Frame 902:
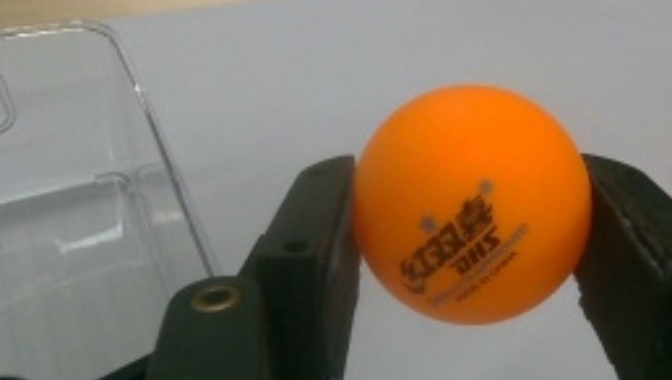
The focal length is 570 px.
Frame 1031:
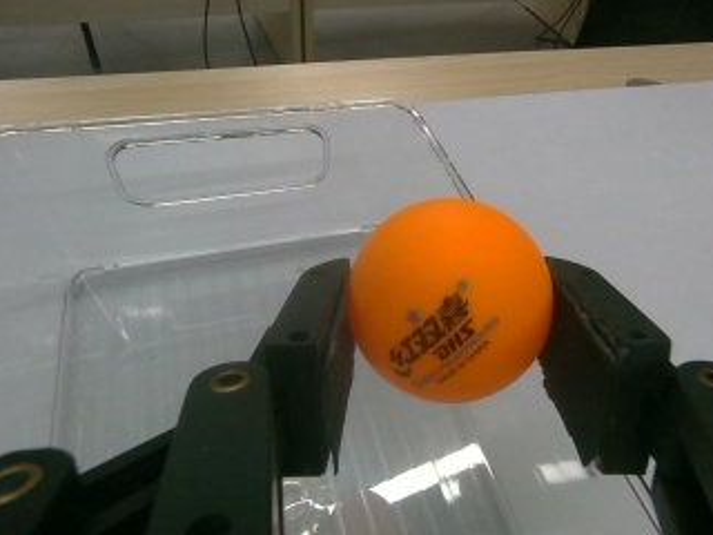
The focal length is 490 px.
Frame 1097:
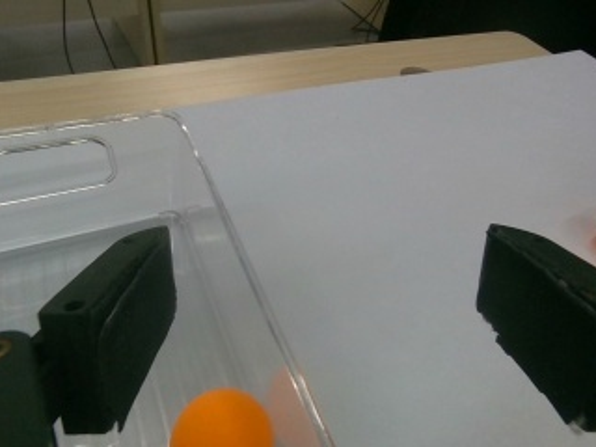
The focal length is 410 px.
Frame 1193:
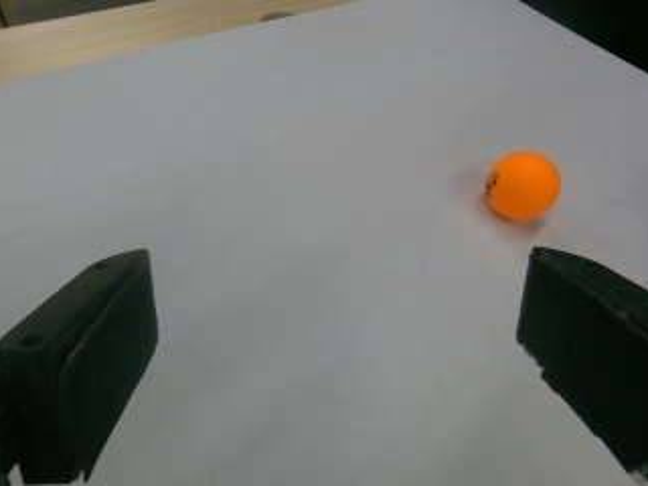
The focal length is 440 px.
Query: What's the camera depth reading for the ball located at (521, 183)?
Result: Roughly 253 millimetres
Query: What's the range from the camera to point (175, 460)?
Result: Roughly 162 millimetres
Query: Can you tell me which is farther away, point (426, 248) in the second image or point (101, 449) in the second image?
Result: Point (101, 449) in the second image
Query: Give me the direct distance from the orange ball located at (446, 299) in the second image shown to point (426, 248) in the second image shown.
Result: Roughly 9 millimetres
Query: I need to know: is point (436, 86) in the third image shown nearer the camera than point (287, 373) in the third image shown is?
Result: No
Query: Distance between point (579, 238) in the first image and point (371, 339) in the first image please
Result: Roughly 156 millimetres
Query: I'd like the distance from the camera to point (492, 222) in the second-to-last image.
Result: Roughly 303 millimetres
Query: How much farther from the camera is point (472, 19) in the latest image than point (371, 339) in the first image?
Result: 221 millimetres
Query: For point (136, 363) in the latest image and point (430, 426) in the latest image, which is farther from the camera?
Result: Point (430, 426) in the latest image
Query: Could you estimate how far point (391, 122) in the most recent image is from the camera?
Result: Roughly 315 millimetres
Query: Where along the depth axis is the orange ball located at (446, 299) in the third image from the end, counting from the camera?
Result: Roughly 67 millimetres
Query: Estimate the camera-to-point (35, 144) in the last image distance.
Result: Roughly 237 millimetres
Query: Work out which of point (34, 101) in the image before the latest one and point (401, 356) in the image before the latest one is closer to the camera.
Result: Point (401, 356) in the image before the latest one
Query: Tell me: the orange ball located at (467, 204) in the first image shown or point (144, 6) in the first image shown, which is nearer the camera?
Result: The orange ball located at (467, 204) in the first image shown
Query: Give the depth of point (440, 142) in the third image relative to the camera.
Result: Roughly 356 millimetres
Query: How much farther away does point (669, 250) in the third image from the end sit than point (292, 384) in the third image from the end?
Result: Roughly 197 millimetres
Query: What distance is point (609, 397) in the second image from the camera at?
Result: Roughly 66 millimetres
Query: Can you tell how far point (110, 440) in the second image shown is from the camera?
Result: Roughly 189 millimetres
